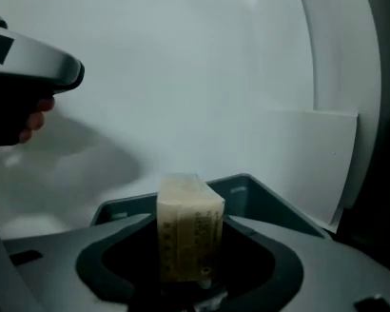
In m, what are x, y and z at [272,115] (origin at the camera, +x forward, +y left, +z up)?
(0.368, -0.219, 0.112)

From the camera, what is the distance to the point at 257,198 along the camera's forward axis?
0.774ft

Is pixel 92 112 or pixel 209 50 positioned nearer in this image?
pixel 92 112

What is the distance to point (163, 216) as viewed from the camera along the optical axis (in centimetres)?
8.1

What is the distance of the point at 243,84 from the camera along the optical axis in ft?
1.119

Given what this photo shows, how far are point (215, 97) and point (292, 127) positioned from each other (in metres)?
0.216

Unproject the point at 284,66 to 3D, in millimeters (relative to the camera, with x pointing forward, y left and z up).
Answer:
(302, -234, 228)

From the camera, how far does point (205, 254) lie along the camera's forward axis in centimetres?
8.5

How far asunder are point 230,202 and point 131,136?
219mm

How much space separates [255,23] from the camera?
305 millimetres

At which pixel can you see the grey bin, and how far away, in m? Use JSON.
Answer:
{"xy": [250, 189], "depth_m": 0.255}

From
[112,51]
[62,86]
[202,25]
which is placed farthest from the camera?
[202,25]

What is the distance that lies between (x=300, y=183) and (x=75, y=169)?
51.1 cm

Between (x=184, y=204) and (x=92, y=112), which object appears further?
(x=92, y=112)

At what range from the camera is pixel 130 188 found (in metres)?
0.251

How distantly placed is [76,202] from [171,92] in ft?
0.873

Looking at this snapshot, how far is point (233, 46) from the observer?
0.967 feet

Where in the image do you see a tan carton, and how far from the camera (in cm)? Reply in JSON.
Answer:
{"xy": [189, 216], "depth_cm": 8.1}

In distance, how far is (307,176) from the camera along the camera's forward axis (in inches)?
12.76
